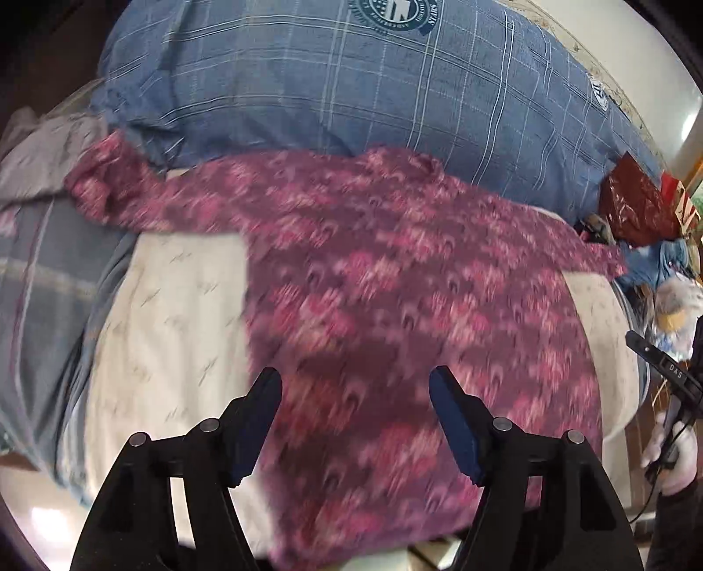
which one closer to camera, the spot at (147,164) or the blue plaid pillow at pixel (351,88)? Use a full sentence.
In the depth comparison of the spot at (147,164) and the blue plaid pillow at pixel (351,88), the closer one is the spot at (147,164).
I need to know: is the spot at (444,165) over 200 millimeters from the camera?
Yes
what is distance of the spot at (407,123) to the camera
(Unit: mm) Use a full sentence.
In camera coordinates, the spot at (407,123) has a depth of 448 millimeters.
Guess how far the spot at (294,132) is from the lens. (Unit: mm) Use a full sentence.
From the viewpoint of this photo, the spot at (294,132) is 414 millimeters away.
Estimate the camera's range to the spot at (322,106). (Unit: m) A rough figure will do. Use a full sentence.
Relative to the camera, the spot at (322,106) sits at a depth of 0.40 meters.
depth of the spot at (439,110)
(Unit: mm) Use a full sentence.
The camera is separated from the spot at (439,110) by 443 millimeters.
